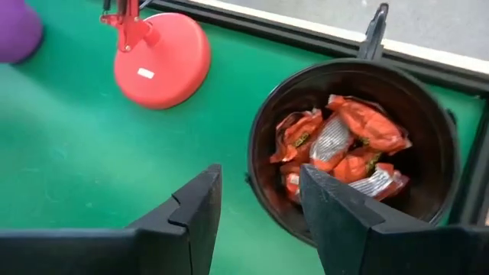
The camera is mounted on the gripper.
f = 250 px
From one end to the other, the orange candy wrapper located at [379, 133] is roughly 76 millimeters.
